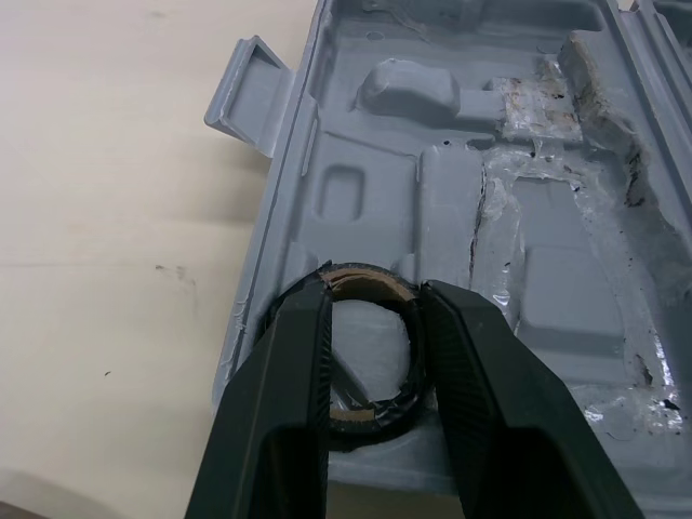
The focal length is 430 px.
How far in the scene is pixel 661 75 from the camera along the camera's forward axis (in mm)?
153

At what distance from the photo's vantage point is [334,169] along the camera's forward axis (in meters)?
0.133

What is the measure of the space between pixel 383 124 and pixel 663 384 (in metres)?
0.109

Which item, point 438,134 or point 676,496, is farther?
point 438,134

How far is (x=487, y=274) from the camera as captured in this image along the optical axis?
11.5 cm

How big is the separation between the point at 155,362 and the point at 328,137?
86mm

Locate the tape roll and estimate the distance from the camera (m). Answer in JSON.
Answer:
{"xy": [373, 413], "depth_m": 0.090}

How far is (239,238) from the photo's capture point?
0.429ft

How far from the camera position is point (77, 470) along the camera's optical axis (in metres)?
0.098

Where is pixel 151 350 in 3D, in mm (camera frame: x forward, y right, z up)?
(113, -51, -23)

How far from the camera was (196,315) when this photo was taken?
0.386ft

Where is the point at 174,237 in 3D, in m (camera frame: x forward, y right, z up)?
(0.132, -0.053, 0.009)

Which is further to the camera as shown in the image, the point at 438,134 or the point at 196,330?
the point at 438,134

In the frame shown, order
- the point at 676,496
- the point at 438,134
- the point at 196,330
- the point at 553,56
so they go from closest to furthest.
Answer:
the point at 676,496
the point at 196,330
the point at 438,134
the point at 553,56

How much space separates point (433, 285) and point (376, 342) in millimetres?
20

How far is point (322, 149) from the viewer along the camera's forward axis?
0.136m

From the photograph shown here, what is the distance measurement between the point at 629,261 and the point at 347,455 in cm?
9.4

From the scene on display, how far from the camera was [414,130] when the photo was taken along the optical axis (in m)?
0.144
